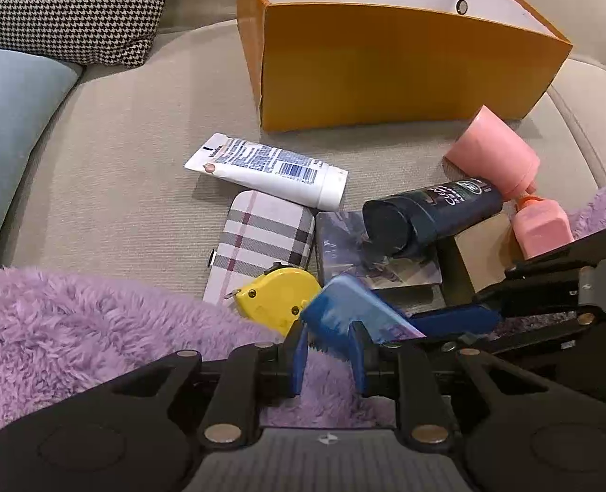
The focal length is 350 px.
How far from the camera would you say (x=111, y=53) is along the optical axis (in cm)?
28.0

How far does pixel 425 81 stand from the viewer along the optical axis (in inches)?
9.48

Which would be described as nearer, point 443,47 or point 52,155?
point 443,47

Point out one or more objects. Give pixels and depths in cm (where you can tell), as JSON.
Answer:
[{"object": "small pink bottle", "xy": [541, 229], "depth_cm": 19.1}, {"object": "orange box", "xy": [397, 74], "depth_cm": 22.9}, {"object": "pink cup", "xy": [492, 159], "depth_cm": 23.6}, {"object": "plaid case", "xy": [260, 239], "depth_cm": 21.6}, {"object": "fluffy purple blanket", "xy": [67, 324]}, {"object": "white tube", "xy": [270, 168], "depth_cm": 22.4}]

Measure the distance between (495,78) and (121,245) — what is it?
1.059ft

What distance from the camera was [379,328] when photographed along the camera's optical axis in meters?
0.166

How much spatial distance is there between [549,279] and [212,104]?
0.276 meters

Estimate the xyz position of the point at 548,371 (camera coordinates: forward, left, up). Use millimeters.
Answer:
(84, -74, -39)

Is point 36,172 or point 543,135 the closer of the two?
point 36,172

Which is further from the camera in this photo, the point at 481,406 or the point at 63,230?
the point at 63,230

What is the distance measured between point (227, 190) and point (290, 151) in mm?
57

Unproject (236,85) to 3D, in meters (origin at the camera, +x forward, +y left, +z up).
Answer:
(0.292, 0.062, 0.143)

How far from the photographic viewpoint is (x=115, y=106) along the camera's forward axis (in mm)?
274

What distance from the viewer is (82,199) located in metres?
0.235

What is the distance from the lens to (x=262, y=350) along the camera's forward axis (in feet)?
0.337

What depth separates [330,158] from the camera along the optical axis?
26.3 centimetres

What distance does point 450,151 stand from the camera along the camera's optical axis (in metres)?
0.257

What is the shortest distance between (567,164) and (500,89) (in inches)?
5.13
